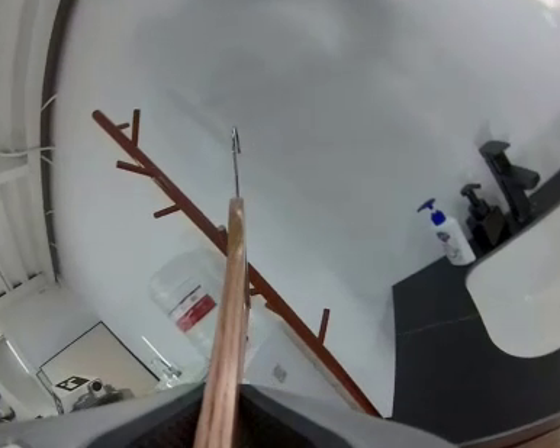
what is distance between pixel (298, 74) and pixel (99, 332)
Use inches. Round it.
Just about 113 in.
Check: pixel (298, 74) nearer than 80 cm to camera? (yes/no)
yes
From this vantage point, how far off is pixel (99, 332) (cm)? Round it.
The depth is 174 cm.
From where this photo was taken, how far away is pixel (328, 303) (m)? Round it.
0.73 m.
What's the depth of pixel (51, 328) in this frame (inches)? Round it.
Estimated at 60 in.
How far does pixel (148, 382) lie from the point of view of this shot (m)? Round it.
About 1.67 m from the camera.
